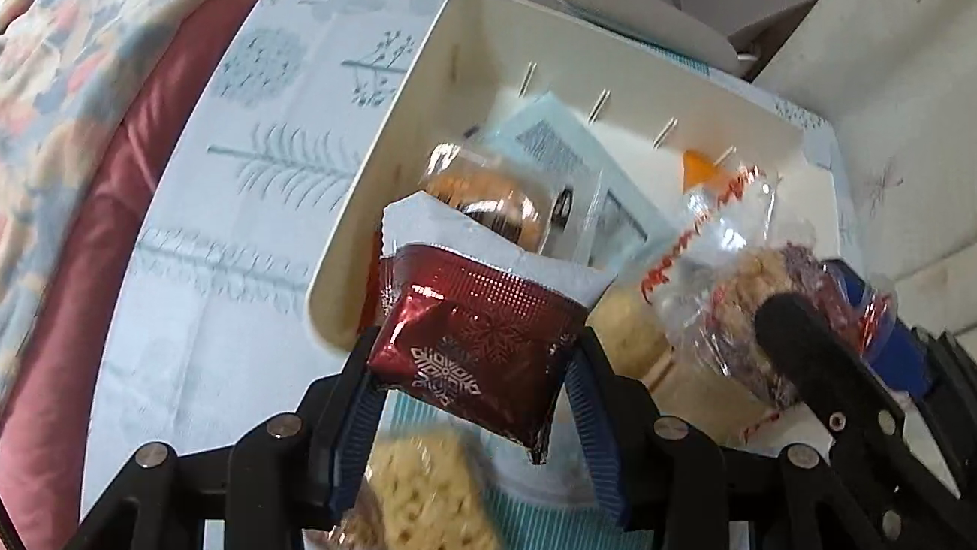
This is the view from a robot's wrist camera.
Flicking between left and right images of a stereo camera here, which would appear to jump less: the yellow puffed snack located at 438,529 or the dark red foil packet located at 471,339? The yellow puffed snack
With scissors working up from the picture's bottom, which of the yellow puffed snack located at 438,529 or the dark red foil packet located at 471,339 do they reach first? The yellow puffed snack
